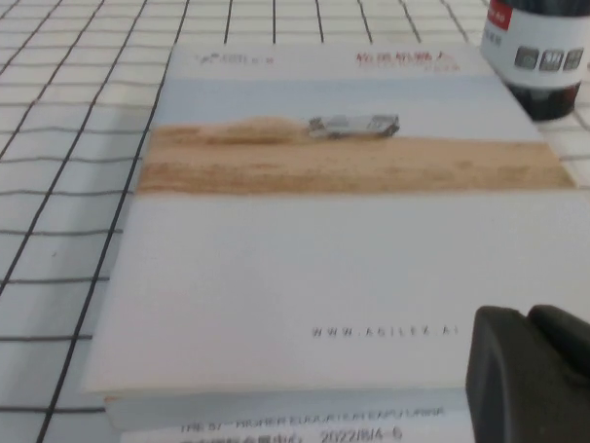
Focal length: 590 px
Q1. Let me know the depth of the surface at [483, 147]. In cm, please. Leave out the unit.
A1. 31.8

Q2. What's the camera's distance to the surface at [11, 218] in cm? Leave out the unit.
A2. 37.0

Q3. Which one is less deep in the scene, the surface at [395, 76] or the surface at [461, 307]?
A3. surface at [461, 307]

